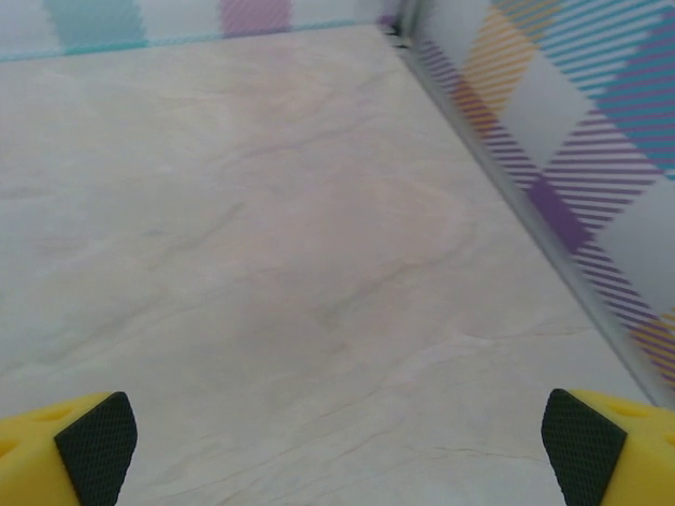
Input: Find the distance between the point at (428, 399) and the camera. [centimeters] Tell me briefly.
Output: 29.3 cm or so.
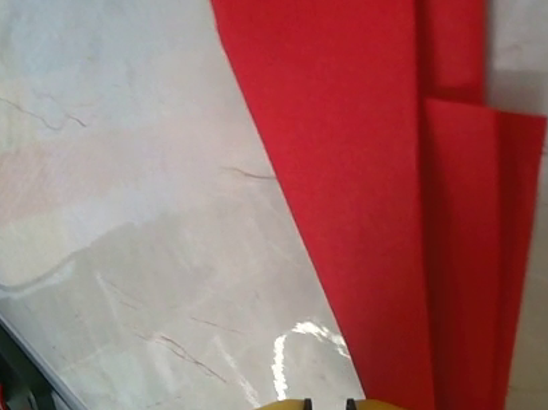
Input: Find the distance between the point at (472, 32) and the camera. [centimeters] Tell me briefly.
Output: 6.1 cm or so.
